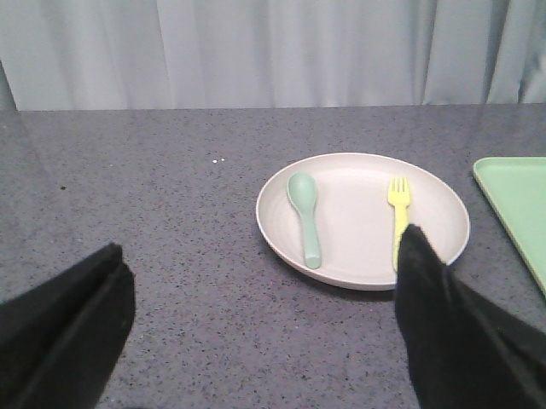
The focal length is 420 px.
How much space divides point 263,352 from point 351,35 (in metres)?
0.52

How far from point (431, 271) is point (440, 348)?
0.02 metres

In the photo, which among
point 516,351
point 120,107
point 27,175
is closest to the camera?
point 516,351

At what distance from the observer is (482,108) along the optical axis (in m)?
0.71

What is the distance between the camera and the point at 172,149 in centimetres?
64.0

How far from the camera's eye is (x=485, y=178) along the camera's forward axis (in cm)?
54.3

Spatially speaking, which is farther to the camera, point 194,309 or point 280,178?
point 280,178

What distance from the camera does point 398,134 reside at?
2.148 ft

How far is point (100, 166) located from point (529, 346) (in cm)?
61.5

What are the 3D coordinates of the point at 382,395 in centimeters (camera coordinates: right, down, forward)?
(8.2, 15.9, 31.9)

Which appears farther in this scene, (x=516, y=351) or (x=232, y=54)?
(x=232, y=54)

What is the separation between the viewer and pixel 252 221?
49.5 cm

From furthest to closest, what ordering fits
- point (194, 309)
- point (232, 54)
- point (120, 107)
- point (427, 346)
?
1. point (120, 107)
2. point (232, 54)
3. point (194, 309)
4. point (427, 346)

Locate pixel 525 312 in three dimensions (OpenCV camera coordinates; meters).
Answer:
(0.224, 0.113, 0.375)

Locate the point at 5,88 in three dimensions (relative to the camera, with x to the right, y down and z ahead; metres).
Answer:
(-0.481, -0.175, 0.756)

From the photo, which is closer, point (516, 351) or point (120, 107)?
point (516, 351)

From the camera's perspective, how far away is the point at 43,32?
2.275 feet

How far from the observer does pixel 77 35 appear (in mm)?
691

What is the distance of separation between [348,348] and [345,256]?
0.353ft

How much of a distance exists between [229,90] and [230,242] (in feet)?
1.17

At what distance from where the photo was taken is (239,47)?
692 millimetres

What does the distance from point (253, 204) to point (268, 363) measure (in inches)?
8.52

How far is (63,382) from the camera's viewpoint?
0.08m
